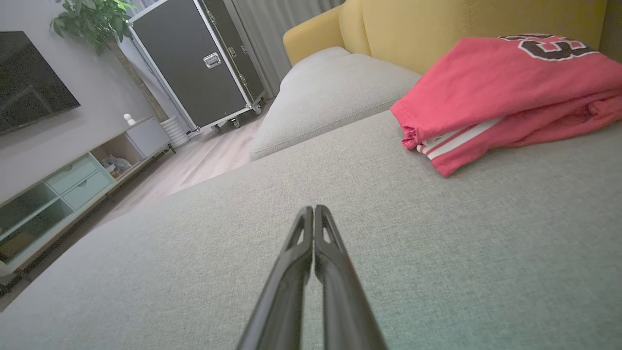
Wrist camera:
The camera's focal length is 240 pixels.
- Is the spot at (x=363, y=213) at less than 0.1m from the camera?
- Nope
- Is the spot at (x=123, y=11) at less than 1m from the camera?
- Nope
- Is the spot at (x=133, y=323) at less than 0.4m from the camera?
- Yep
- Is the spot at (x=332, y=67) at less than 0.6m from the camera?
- Nope
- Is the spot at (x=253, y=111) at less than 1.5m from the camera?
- Nope
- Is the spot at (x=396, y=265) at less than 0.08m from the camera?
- Nope
